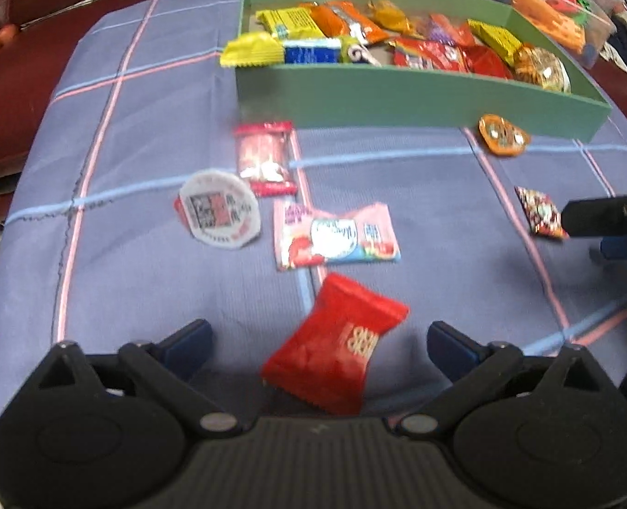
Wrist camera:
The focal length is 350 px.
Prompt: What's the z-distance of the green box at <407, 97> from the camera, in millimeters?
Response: 229

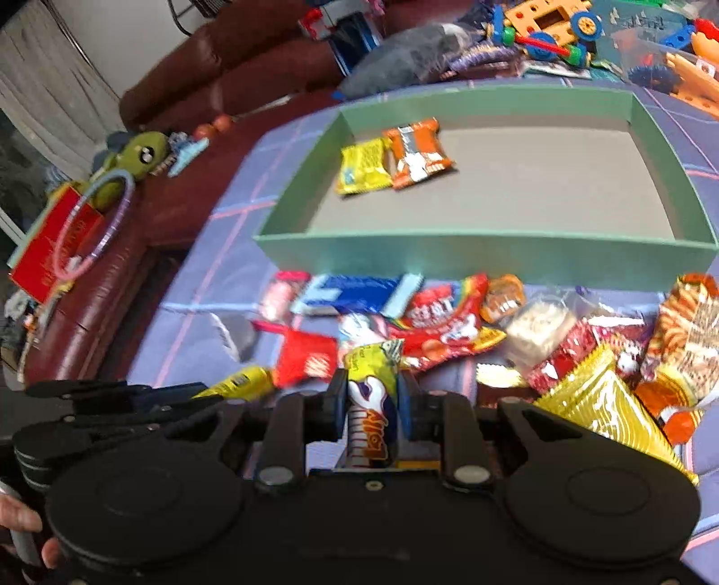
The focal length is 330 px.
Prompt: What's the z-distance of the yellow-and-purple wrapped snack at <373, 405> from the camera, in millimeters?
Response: 117

